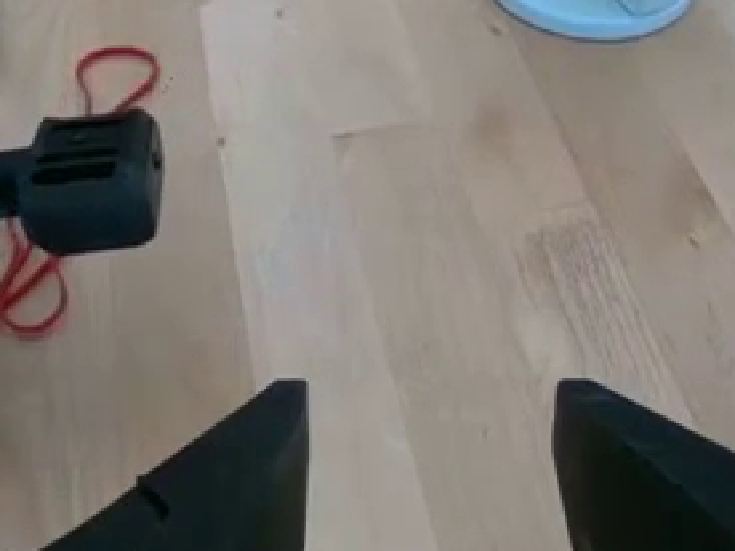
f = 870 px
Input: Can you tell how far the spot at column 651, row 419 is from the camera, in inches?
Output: Around 3.6 inches.
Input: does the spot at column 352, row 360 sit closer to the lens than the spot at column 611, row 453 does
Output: No.
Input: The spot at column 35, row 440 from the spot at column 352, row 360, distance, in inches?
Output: Around 4.3 inches.
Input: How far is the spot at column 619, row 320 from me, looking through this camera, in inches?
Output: Around 12.1 inches.
